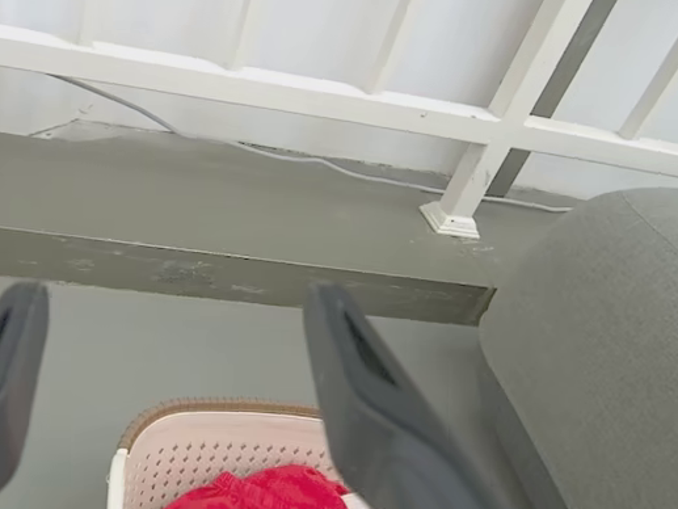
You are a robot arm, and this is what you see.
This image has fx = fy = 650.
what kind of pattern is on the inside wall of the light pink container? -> it has rows of small holes all over it.
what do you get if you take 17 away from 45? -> 28
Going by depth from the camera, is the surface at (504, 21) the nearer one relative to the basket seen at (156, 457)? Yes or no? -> No.
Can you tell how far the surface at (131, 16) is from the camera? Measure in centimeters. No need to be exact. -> 96
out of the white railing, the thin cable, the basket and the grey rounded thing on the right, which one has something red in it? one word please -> basket
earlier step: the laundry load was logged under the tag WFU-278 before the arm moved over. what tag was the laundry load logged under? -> it was logged under the tag WFU-278.
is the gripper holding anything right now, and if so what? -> nothing, it's empty
